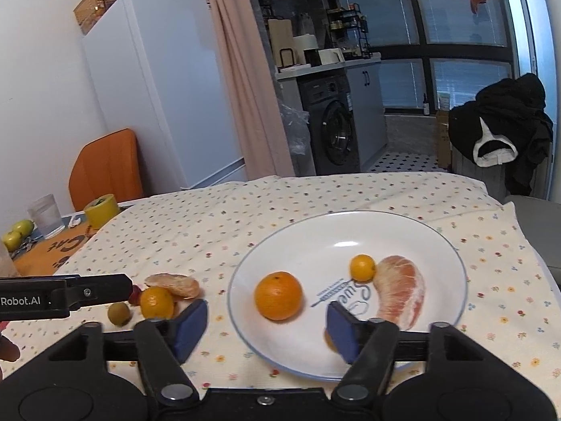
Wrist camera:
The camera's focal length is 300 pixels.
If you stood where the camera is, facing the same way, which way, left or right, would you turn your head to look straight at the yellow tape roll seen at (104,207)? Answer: left
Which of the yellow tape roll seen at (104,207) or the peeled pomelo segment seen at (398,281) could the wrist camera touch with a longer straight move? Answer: the yellow tape roll
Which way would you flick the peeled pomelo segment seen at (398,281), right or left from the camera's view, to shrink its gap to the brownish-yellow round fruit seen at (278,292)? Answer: left
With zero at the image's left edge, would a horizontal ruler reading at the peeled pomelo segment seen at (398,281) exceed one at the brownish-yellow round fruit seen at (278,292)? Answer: yes
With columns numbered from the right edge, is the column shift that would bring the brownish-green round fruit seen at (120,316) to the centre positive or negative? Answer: negative
